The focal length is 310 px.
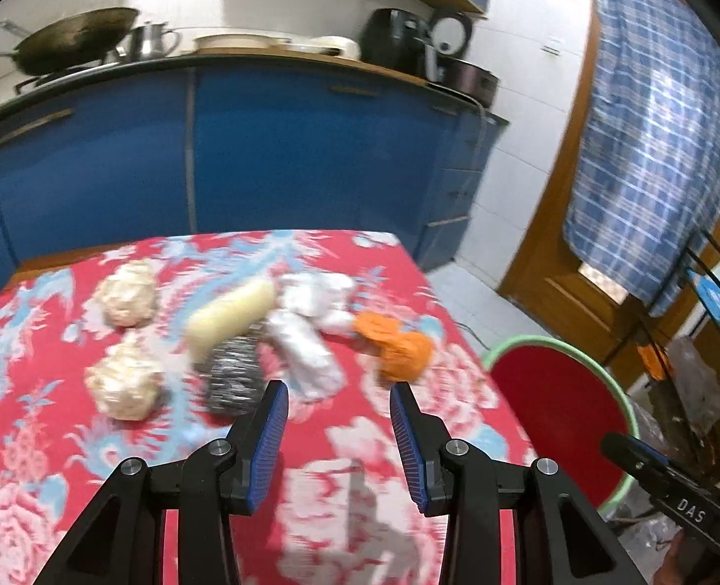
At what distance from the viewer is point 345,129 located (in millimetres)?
655

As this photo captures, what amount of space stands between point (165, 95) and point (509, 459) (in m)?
0.646

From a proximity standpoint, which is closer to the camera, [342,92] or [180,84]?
[180,84]

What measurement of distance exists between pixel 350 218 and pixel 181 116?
1.783ft

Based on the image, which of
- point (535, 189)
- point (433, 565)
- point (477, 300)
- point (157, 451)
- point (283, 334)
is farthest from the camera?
point (477, 300)

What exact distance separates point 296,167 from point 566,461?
2.497 feet

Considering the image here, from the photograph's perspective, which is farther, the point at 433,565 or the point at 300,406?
the point at 300,406

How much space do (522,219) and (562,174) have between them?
295 millimetres

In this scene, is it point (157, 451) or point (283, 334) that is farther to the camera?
point (283, 334)

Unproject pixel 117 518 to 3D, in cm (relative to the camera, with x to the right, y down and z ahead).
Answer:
(-5.9, 5.5, 4.2)

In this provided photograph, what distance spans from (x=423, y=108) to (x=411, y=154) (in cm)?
15.3

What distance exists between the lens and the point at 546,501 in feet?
0.169

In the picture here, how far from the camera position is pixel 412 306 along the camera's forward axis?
31.4cm

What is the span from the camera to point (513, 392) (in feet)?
1.308

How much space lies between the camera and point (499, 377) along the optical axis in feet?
1.212

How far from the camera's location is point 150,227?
47.2cm

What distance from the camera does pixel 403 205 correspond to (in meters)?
0.997

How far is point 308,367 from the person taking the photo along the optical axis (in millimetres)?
199

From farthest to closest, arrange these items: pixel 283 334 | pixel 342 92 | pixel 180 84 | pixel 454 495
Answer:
pixel 342 92, pixel 180 84, pixel 283 334, pixel 454 495

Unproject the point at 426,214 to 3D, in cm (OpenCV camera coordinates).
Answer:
(25.4, -29.8, 113.2)

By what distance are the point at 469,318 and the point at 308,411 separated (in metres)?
1.150

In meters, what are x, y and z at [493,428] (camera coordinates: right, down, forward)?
(0.109, 0.107, 0.213)

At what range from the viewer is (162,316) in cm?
23.7
